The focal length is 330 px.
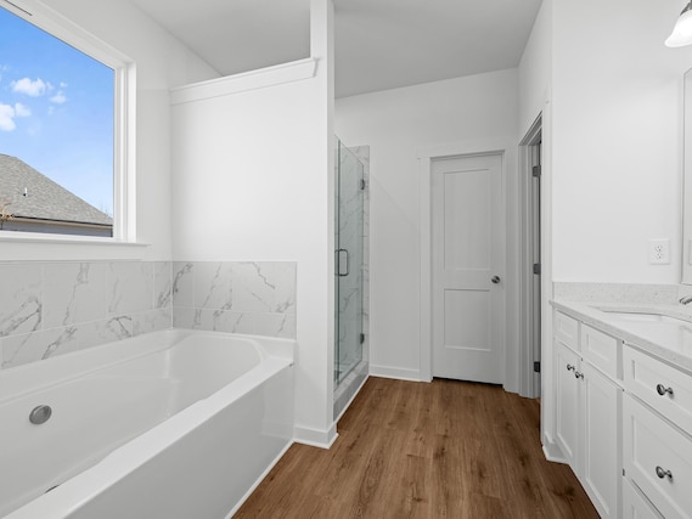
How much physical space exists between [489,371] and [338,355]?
1.45 meters

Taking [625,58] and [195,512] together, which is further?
[625,58]

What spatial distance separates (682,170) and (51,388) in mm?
3159

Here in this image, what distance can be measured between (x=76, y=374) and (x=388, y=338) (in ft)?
7.67

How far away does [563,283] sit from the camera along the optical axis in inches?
73.6

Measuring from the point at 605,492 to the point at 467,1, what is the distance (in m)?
2.63

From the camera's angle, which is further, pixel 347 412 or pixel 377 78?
pixel 377 78

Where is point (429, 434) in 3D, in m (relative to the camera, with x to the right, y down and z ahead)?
(0.53, 1.11, 2.15)

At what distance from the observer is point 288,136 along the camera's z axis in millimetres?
2047

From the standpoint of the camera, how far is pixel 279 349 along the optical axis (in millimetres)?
2063

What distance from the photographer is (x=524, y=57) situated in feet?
8.59

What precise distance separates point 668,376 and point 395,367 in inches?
90.2

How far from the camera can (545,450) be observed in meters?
1.96

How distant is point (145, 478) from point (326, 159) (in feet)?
5.49

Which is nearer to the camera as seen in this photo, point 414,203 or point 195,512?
point 195,512

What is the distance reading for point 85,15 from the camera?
1775 mm

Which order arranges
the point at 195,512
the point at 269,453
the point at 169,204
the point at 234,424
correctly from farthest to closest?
1. the point at 169,204
2. the point at 269,453
3. the point at 234,424
4. the point at 195,512

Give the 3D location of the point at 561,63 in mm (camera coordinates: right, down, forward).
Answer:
(1144, -1046, 1852)

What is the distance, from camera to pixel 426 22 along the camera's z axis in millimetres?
2309

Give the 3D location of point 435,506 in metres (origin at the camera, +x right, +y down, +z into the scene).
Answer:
(0.40, 1.12, 1.53)

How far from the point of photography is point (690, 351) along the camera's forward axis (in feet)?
3.01

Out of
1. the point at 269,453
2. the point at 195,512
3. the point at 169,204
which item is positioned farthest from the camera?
the point at 169,204

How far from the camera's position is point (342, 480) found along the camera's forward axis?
1.68 metres
